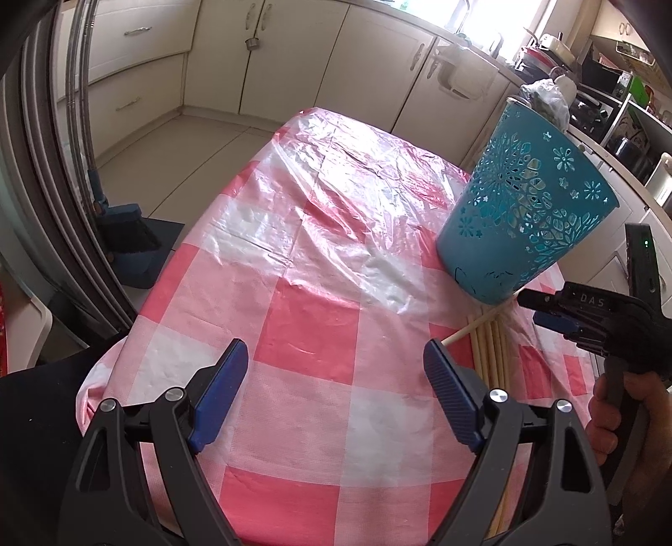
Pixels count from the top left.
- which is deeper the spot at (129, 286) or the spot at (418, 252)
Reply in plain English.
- Of the spot at (129, 286) and the spot at (418, 252), the more remote from the camera is the spot at (129, 286).
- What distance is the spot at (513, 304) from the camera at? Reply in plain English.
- Along the camera's viewing axis, the spot at (513, 304) is 22.6 centimeters out.
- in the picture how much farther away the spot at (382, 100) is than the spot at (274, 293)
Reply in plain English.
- The extra depth of the spot at (382, 100) over the spot at (274, 293) is 76.3 centimeters.
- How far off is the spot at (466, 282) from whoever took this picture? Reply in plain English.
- The camera is separated from the spot at (466, 282) by 21.2 centimeters.
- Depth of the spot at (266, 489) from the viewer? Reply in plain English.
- The distance between the lens and the spot at (266, 489) is 8.3 centimeters.
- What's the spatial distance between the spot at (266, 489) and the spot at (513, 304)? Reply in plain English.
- The straight-line distance between the spot at (266, 489) and the spot at (513, 304) is 27.1 centimeters.
